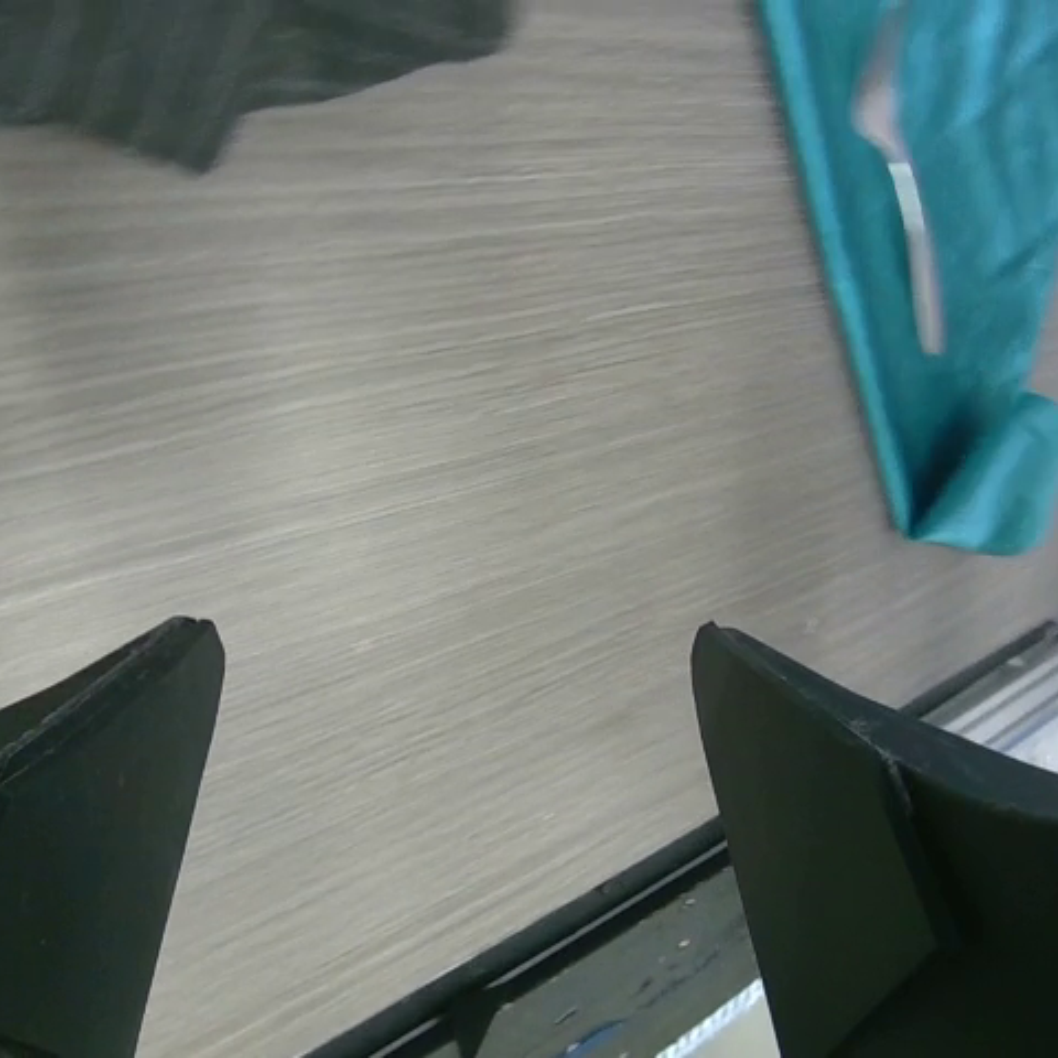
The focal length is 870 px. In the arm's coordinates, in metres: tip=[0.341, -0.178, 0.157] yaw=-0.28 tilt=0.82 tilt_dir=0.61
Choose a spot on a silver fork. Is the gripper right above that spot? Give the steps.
Silver fork: at (876, 98)
Spot straight below the gripper: (193, 485)
Gap right in the picture ≈ 0.322 m
Gap up in the picture ≈ 0.144 m
Picture right, in the arm's axes = (cos(yaw), sin(yaw)) = (cos(-0.28), sin(-0.28)) = (0.961, -0.276)
Picture up, in the arm's axes = (-sin(yaw), cos(yaw)) = (0.276, 0.961)
Move = gap right × picture right + gap up × picture up = 0.322 × (0.961, -0.276) + 0.144 × (0.276, 0.961) = (0.349, 0.050) m
Goal = tip + move = (0.341, -0.178) + (0.349, 0.050) = (0.690, -0.128) m
Length of the move = √(0.349² + 0.050²) = 0.353 m
Lined up (within 0.02 m)? 0.353 ≥ 0.02, so no
